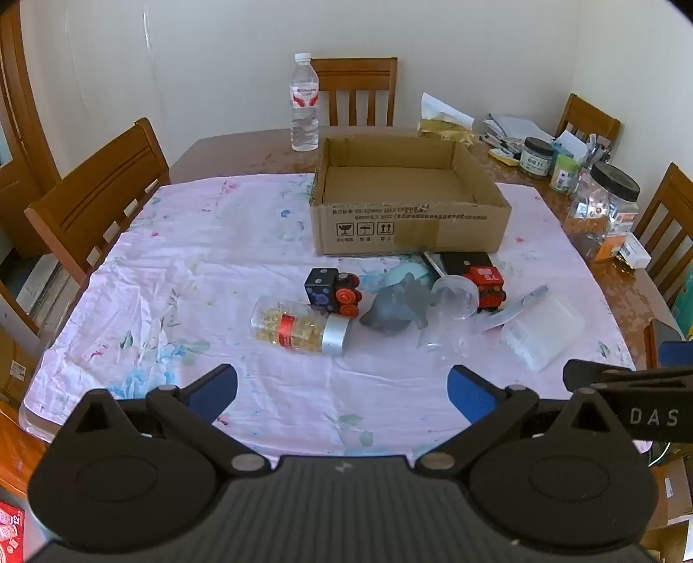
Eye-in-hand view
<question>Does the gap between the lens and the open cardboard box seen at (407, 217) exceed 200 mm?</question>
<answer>yes</answer>
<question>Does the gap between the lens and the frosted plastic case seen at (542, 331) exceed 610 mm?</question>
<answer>no</answer>
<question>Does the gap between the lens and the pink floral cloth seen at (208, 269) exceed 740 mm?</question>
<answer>no</answer>
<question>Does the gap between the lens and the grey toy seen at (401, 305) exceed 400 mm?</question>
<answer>no</answer>
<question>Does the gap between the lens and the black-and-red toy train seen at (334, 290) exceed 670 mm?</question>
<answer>no</answer>
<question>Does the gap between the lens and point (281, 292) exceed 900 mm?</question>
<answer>no</answer>
